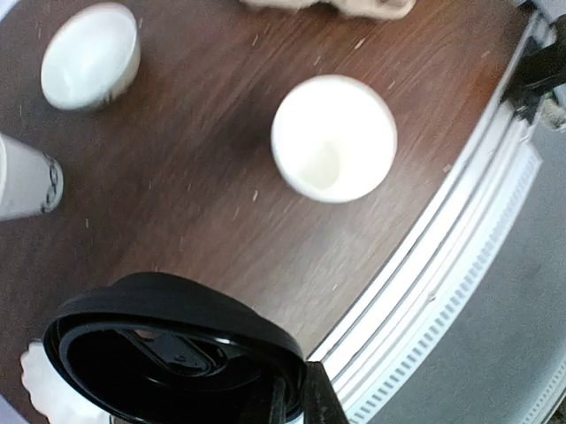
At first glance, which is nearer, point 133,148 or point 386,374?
point 133,148

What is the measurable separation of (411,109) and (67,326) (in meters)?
0.348

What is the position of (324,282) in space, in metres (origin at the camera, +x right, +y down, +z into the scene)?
(0.034, 0.063, 0.300)

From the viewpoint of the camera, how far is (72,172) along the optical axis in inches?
10.56

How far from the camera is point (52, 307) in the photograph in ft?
0.887

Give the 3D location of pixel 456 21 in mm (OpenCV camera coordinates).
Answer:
(230, -277, 305)

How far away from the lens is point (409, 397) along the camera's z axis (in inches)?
12.44

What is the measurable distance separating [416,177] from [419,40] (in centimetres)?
17.9

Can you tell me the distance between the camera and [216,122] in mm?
283

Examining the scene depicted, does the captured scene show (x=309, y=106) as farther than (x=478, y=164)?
No

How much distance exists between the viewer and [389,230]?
1.001ft

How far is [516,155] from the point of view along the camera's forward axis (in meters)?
0.318

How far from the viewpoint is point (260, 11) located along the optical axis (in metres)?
0.281

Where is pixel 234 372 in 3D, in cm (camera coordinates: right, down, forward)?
(-2.2, 6.0, 10.6)

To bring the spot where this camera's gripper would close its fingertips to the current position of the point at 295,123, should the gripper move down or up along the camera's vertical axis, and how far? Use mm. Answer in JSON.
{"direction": "up", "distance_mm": 116}

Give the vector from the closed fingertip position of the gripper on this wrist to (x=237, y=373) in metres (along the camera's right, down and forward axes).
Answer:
(-0.022, 0.007, 0.012)

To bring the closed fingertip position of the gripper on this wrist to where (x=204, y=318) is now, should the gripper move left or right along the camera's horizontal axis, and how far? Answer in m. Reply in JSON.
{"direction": "left", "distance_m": 0.021}

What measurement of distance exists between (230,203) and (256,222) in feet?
0.105

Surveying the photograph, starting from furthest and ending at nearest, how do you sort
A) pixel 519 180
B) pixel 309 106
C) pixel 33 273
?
1. pixel 519 180
2. pixel 33 273
3. pixel 309 106

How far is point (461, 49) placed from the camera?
307 millimetres

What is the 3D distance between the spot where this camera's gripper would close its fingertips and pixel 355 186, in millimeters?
127

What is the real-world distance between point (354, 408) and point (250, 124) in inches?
13.70

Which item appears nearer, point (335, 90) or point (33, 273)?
point (335, 90)

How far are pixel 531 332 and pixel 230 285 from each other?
44.9 cm

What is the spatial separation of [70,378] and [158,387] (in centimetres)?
4.1

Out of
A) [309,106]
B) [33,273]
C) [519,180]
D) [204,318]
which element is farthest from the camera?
[519,180]

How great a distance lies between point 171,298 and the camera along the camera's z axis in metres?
0.067
